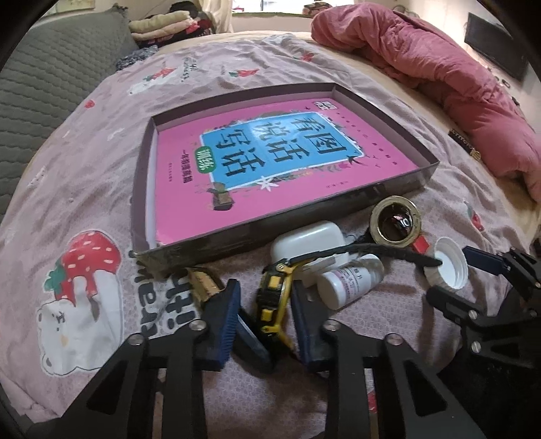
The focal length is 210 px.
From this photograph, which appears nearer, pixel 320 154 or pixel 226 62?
pixel 320 154

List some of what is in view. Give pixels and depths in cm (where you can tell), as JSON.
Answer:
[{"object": "white pill bottle", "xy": [351, 280], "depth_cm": 12.6}, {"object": "white earbud case", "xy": [309, 241], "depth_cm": 15.0}, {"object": "grey cushion", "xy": [44, 78]}, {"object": "shallow dark box", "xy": [399, 190], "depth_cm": 17.6}, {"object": "pink book", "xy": [270, 158], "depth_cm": 20.5}, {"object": "brass ring fitting", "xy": [395, 220]}]

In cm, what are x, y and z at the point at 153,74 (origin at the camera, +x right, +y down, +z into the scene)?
(-34.4, -47.6, 42.7)

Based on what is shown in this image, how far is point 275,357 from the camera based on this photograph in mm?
116

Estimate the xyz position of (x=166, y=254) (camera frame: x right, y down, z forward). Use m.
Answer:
(-0.067, 0.015, 0.126)

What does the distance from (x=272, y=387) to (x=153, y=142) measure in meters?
0.286

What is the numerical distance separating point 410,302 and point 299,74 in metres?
0.488

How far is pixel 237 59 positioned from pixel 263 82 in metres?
0.225

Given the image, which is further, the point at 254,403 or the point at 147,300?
the point at 147,300

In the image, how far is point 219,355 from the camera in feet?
0.216

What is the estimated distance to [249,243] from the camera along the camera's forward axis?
0.495 feet

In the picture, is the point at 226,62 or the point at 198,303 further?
the point at 226,62

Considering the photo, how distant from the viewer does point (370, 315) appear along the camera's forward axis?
0.131 meters

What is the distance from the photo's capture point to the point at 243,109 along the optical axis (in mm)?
270

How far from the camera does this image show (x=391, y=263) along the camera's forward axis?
0.157 meters

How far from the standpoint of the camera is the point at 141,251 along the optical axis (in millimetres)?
126

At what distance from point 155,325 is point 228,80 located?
1.438 ft

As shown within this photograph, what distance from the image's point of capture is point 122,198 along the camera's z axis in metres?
0.189
